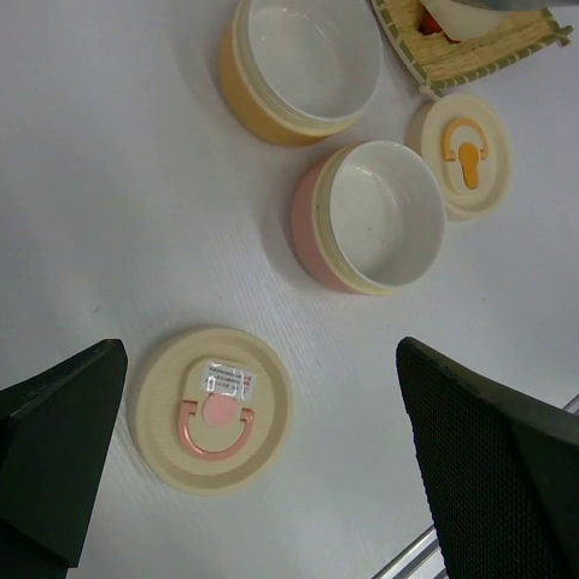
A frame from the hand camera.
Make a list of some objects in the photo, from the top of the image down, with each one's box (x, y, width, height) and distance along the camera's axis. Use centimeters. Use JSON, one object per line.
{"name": "woven bamboo tray", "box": [370, 0, 203, 98], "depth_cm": 42.3}
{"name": "yellow bowl", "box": [220, 0, 161, 146], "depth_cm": 35.8}
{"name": "beige lid with orange handle", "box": [407, 94, 104, 127], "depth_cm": 42.5}
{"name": "pink bowl", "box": [291, 157, 70, 137], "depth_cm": 34.8}
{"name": "beige lid with pink handle", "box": [130, 328, 162, 167], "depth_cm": 32.0}

